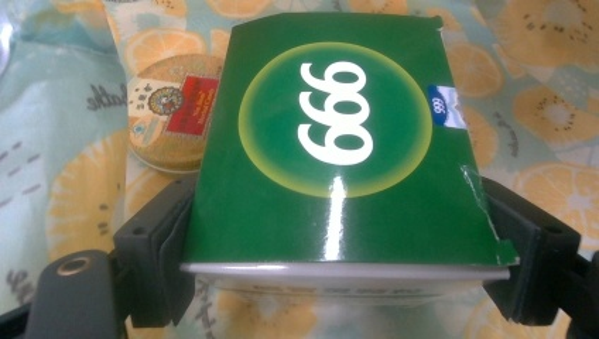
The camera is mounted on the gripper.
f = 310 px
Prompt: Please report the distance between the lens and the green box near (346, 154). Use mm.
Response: 72

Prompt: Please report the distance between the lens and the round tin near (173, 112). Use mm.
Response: 154

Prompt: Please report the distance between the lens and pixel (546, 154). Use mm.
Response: 177

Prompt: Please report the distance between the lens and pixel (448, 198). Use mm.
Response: 68

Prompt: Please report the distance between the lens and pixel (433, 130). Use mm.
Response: 75

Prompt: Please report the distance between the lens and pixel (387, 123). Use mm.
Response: 76

